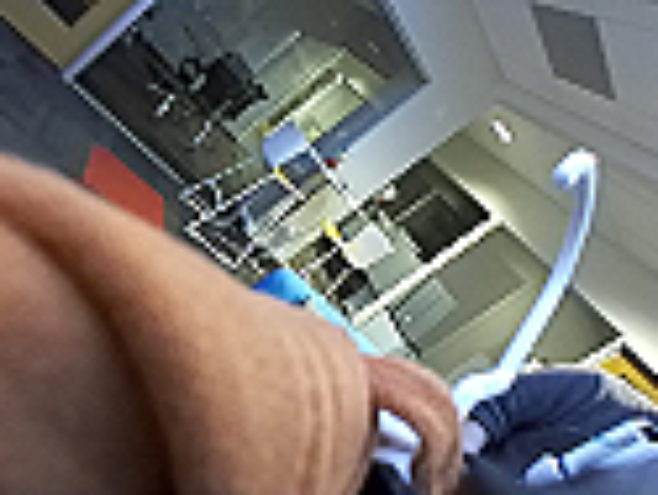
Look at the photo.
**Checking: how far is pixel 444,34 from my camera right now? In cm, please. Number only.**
342.7

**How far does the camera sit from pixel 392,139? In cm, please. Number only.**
382.7

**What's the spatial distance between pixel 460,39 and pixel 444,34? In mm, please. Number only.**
142

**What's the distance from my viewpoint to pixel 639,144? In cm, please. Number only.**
290.4

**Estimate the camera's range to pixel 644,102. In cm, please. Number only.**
263.5

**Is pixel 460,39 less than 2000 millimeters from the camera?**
Nope.

